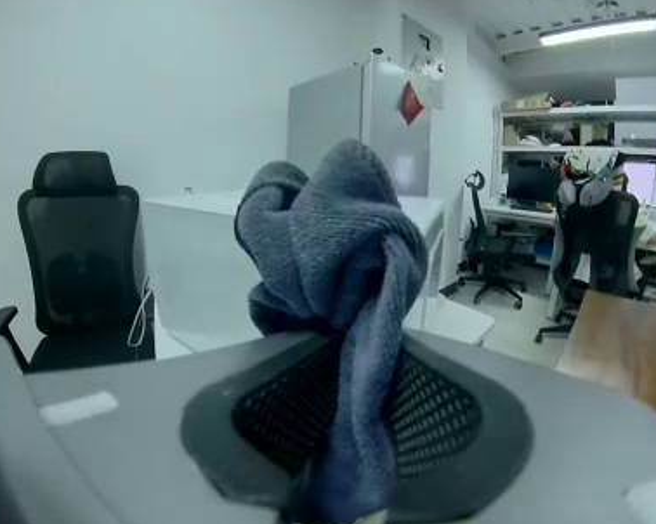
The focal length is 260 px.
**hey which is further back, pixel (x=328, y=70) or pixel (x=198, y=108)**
pixel (x=328, y=70)

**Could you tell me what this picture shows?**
A bunched-up knitted cloth is seen close up in front of the camera, with office chairs, white furniture, desks and shelves in the room behind it.

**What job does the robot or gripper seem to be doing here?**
Handling a piece of cloth

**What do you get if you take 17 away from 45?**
28

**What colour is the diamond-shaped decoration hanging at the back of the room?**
The decoration is red.

